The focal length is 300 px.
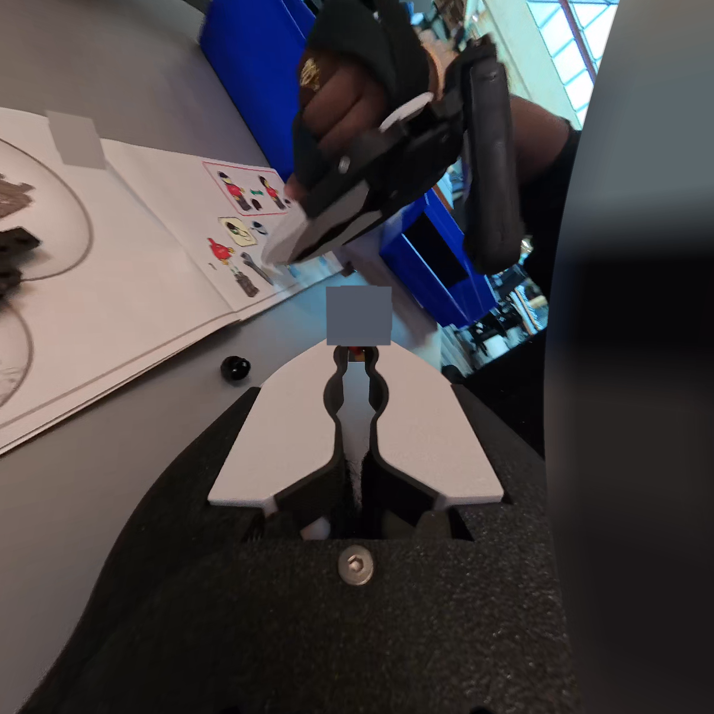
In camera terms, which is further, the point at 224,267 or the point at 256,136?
the point at 256,136

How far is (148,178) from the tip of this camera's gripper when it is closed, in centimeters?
17.4

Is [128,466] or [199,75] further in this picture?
[199,75]

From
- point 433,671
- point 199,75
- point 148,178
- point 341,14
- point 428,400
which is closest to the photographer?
point 433,671

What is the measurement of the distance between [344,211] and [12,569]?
212 millimetres

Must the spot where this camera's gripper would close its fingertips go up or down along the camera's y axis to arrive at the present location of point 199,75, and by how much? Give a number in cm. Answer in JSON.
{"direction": "up", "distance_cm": 27.8}

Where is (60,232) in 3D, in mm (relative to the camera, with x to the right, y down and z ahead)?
(-134, -56, 135)

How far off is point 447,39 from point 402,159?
6.603m

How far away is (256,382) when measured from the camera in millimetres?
181

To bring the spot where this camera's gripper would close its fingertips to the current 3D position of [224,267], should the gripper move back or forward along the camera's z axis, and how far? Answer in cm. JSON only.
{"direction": "forward", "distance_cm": 5.8}

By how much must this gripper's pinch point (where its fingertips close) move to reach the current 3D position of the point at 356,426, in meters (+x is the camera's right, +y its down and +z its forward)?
(-0.001, 0.063, 0.090)

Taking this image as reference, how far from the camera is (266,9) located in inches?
11.22

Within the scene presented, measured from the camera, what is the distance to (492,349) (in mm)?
4381

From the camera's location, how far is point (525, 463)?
7.1 cm

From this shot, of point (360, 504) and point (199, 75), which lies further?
point (199, 75)

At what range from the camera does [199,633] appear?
0.043 meters

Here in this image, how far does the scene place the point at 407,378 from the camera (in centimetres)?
9.8

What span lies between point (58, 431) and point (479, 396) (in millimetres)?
328

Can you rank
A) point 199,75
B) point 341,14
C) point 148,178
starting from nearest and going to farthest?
point 341,14, point 148,178, point 199,75

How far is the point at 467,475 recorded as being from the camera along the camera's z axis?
68mm

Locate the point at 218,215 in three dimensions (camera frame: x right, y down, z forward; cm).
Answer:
(-10.4, -10.6, 22.5)

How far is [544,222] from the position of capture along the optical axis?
1.003 feet

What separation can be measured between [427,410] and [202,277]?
164mm

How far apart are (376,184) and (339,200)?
1.06 inches

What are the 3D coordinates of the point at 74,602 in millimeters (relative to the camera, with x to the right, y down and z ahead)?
(-85, 74, 90)

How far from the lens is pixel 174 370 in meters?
0.146
